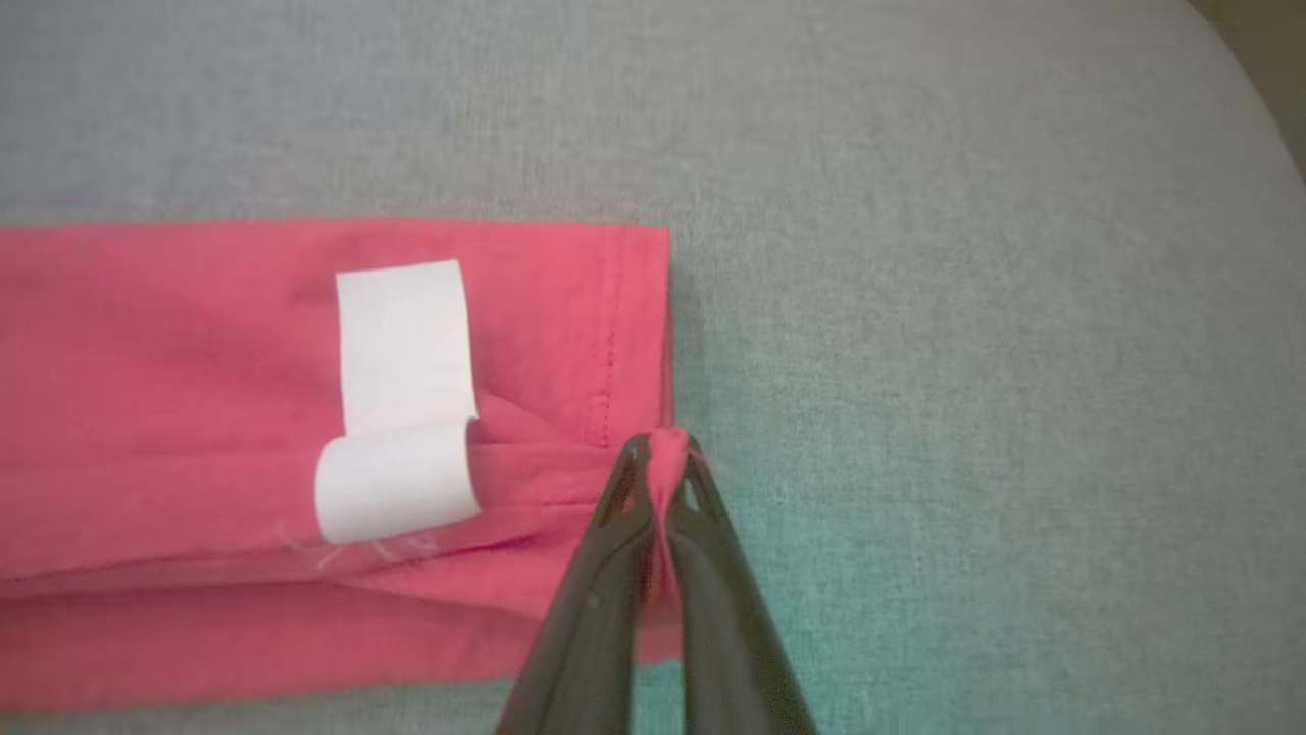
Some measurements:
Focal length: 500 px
> will need to grip the white label near [403, 346], how wide is it
[millimeters] Reply in plain English.
Width-wise, the white label near [403, 346] comes in at 26 millimetres.
> Give the depth of the white label near [403, 346] relative to the camera. [millimeters] Reply in plain English.
Along the camera's viewing axis, the white label near [403, 346] is 101 millimetres out.
